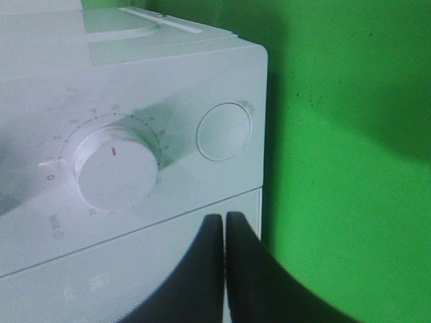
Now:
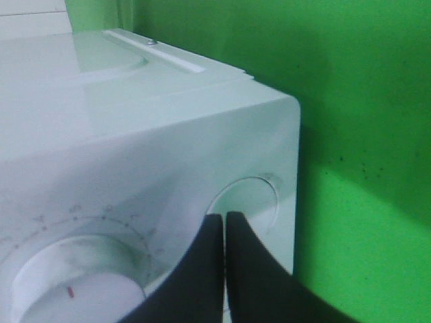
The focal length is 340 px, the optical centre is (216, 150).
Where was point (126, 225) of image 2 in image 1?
[146, 124]
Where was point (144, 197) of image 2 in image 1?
[158, 106]
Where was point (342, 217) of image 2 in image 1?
[297, 138]
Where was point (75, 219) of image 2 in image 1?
[114, 114]
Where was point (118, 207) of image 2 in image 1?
[142, 110]
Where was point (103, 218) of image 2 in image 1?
[131, 117]
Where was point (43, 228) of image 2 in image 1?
[95, 117]
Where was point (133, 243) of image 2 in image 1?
[150, 138]
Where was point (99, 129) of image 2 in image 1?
[131, 57]
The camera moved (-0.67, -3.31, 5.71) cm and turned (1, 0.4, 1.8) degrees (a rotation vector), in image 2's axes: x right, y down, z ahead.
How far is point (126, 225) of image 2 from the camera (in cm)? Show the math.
Same point in image 1: (146, 124)
Lens distortion: small
Corrected for the turn = (146, 124) rotated by (-1, -0.4, -1.8) degrees = (143, 132)
Parallax in y = 132 - 225 = -93 px
Pixels from centre = 132 - 150 = -18 px
Depth = (focal length * move down - pixels from centre * move ahead) / parallax = (340 * (-3.31) - (-18) * 5.71) / (-93) = (-1125.4 - (-102.78)) / (-93) = -1022.62 / (-93) = 11.0 cm
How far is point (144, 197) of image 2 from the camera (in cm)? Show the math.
Same point in image 1: (158, 106)
Lens distortion: small
Corrected for the turn = (158, 106) rotated by (-1, -0.4, -1.8) degrees = (154, 114)
Parallax in y = 114 - 197 = -83 px
Pixels from centre = 114 - 150 = -36 px
Depth = (focal length * move down - pixels from centre * move ahead) / parallax = (340 * (-3.31) - (-36) * 5.71) / (-83) = (-1125.4 - (-205.56)) / (-83) = -919.84 / (-83) = 11.1 cm
